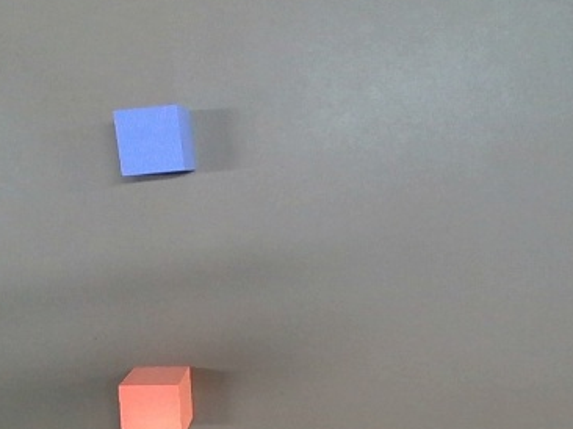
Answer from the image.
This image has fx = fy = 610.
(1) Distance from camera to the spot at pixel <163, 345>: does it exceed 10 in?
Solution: yes
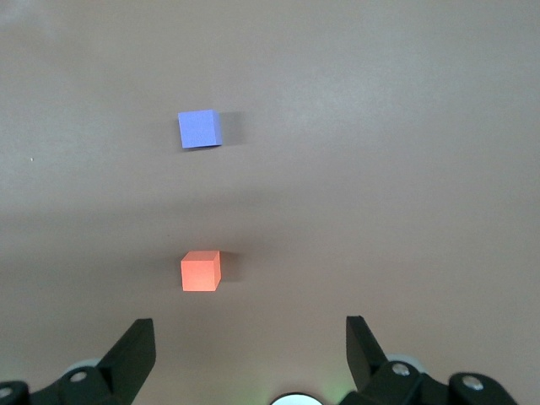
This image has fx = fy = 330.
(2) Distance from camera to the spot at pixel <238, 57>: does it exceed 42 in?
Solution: no
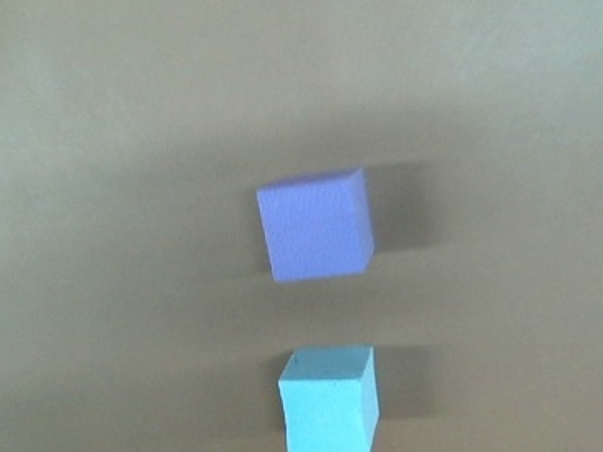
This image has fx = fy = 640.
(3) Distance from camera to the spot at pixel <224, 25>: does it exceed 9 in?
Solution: yes
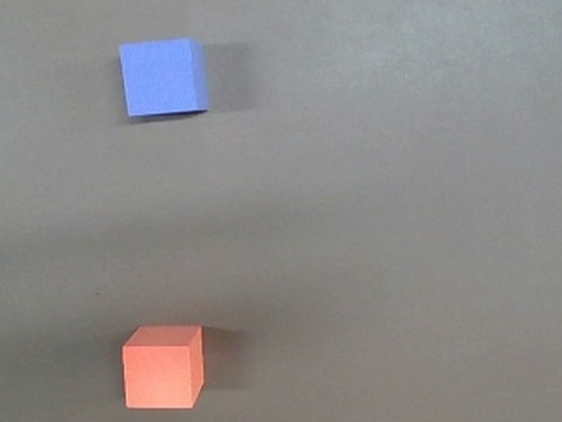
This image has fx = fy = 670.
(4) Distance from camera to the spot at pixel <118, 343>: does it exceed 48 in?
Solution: no
